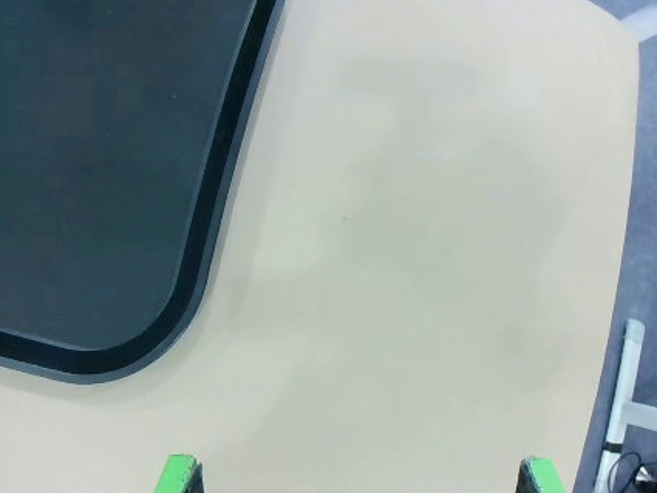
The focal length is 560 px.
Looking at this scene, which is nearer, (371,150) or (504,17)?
(371,150)

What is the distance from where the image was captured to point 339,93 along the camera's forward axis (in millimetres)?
296

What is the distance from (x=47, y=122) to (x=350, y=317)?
18.7cm

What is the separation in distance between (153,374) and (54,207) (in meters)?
0.096

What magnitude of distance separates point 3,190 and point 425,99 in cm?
23.2

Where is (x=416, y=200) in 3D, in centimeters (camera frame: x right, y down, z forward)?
(4.8, -2.6, 30.2)

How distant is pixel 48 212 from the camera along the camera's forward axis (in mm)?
252

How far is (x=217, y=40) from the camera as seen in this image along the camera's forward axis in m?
0.279

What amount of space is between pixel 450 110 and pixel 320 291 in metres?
0.128

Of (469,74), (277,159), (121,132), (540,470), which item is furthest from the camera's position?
(469,74)

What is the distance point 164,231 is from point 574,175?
0.810 feet

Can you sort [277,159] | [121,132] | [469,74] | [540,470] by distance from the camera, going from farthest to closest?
[469,74], [277,159], [121,132], [540,470]

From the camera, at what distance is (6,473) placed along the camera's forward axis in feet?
0.777

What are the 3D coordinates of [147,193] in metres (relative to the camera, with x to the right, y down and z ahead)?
(-0.089, -0.027, 0.265)

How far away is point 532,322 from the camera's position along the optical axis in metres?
0.314

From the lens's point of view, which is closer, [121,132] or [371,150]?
[121,132]

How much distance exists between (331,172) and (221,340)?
0.338 ft

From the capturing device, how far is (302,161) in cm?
28.8

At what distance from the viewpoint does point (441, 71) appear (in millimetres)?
312

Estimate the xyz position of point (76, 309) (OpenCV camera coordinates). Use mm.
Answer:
(-123, 29, 252)

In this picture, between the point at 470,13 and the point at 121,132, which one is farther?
the point at 470,13

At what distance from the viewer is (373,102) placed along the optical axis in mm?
300

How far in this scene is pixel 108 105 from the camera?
26.3 cm
